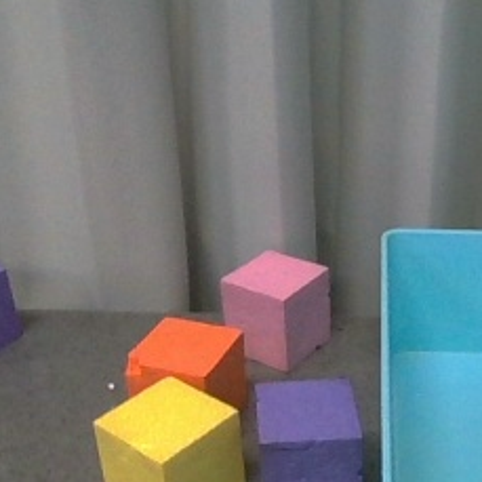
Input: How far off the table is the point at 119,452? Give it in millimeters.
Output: 53mm
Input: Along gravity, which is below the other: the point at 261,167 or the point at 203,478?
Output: the point at 203,478
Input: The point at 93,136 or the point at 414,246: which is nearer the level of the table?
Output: the point at 414,246
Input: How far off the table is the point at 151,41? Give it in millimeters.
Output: 225mm
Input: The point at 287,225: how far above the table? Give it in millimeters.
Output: 86mm
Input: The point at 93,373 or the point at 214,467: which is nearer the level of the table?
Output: the point at 93,373
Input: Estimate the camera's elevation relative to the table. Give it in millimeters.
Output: 341mm
